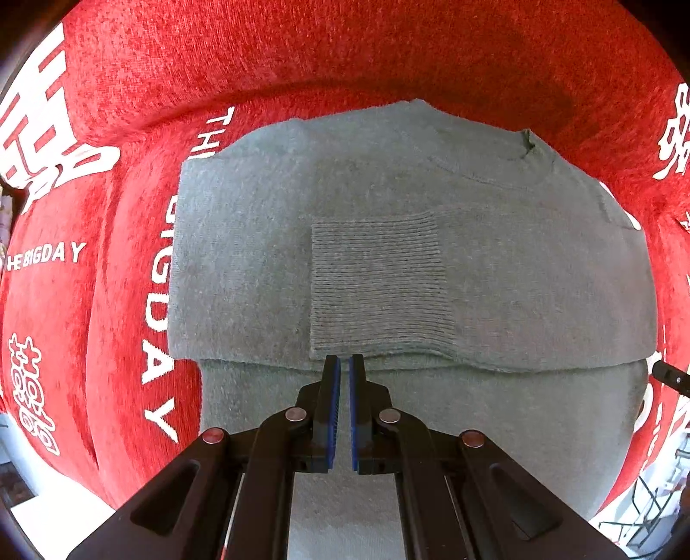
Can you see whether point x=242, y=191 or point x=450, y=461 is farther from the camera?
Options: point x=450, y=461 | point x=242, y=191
point x=242, y=191
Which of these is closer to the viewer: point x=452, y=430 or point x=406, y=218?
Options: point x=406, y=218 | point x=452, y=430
point x=452, y=430
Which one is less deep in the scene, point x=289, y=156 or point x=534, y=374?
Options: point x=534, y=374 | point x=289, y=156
point x=534, y=374
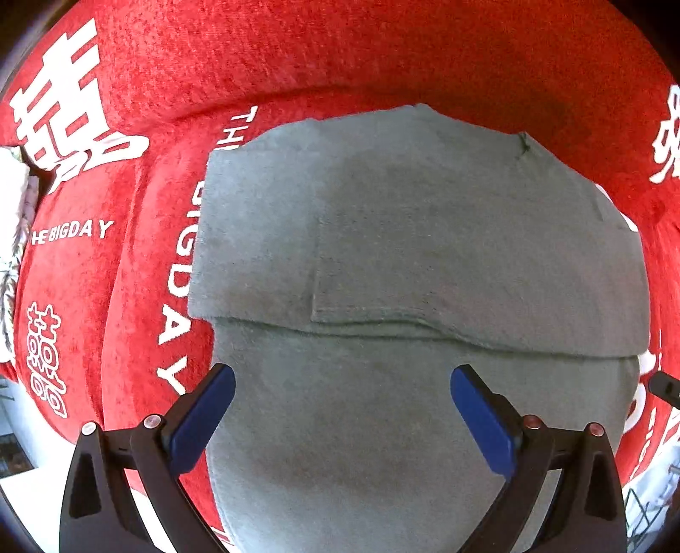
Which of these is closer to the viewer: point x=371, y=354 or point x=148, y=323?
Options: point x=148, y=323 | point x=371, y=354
point x=371, y=354
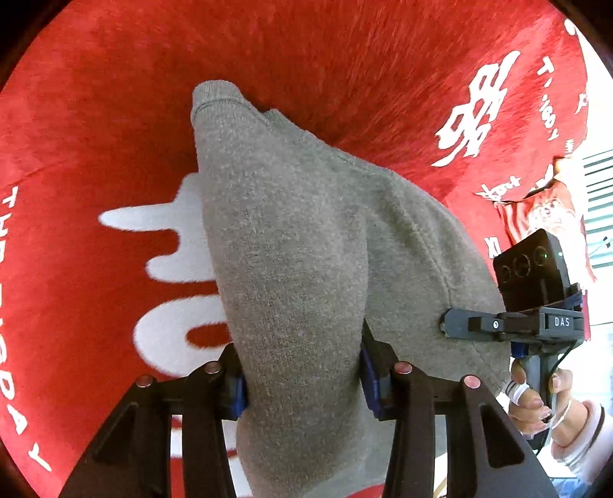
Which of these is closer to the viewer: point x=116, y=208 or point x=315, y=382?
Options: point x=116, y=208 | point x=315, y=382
point x=315, y=382
